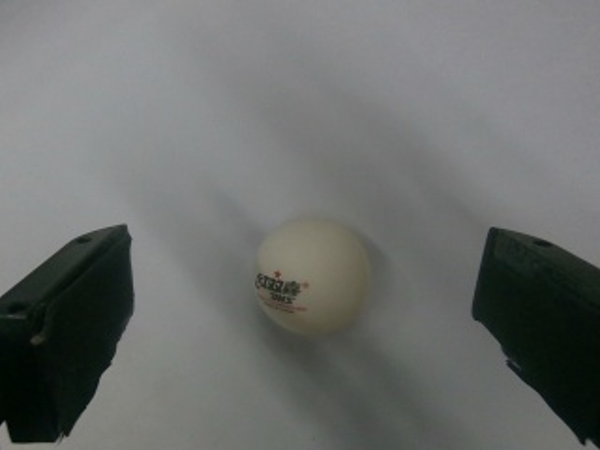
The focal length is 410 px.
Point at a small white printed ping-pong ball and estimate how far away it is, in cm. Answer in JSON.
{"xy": [312, 276], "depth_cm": 12.2}
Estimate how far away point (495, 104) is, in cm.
17.6
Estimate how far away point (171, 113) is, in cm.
18.1
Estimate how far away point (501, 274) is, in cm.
8.4
